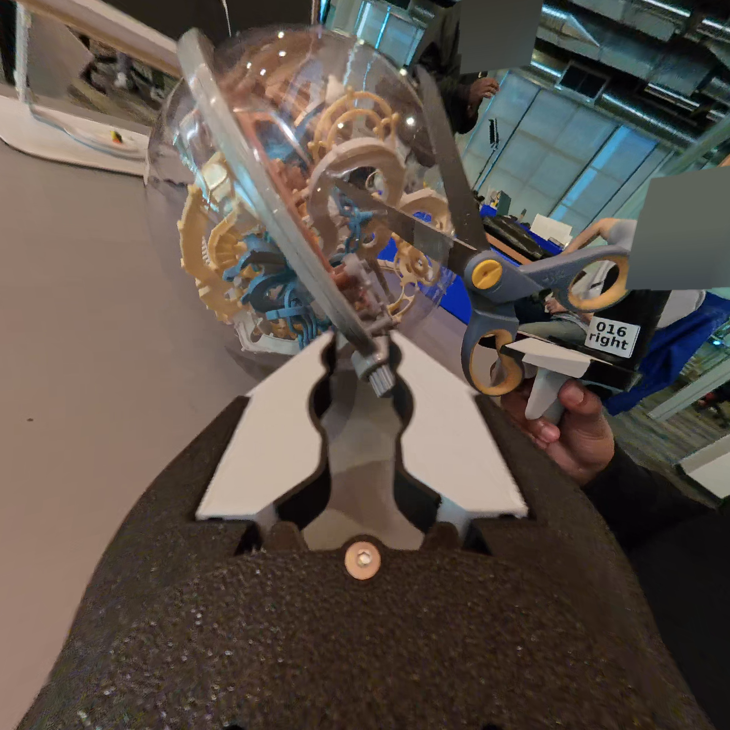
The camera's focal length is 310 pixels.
point [678, 451] distance from lens: 107.5 inches
point [310, 258] distance from lens: 4.6 inches
point [453, 149] distance from lens: 6.1 inches
